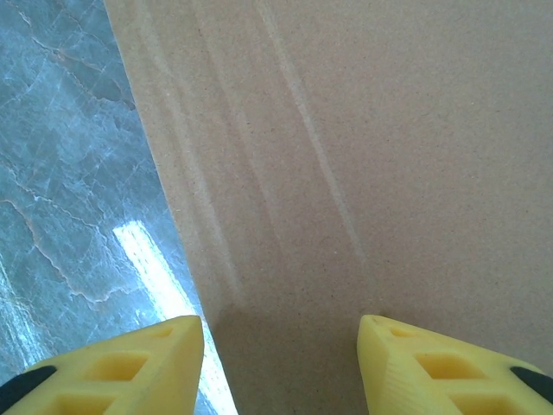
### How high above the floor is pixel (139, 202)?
About 0.0 centimetres.

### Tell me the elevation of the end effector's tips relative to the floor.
About 9.7 centimetres.

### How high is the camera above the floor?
About 19.2 centimetres.

